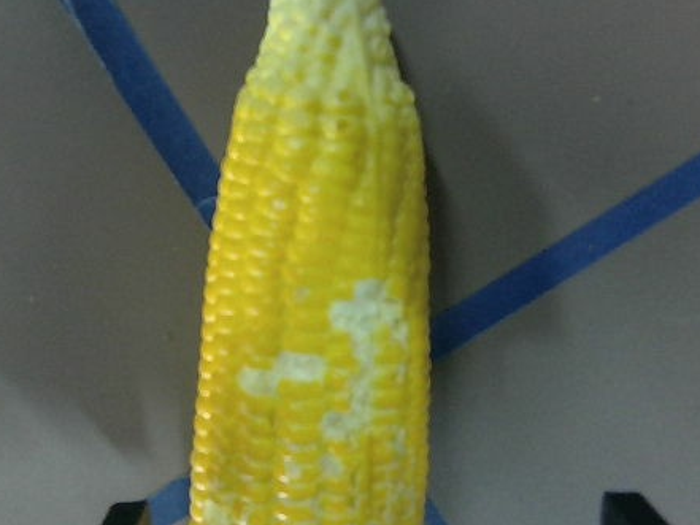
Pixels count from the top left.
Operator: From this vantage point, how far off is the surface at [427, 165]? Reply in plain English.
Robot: Along the camera's viewing axis, the surface at [427, 165] is 17.7 centimetres out.
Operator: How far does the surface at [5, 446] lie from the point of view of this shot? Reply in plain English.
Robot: In camera coordinates, the surface at [5, 446] has a depth of 17.4 centimetres.
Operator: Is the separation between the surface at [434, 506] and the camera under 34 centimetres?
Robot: yes
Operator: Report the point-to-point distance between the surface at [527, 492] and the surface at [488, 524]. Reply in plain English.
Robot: The surface at [527, 492] and the surface at [488, 524] are 1.4 centimetres apart.
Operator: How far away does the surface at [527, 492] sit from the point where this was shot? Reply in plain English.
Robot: In camera coordinates, the surface at [527, 492] has a depth of 19.9 centimetres.
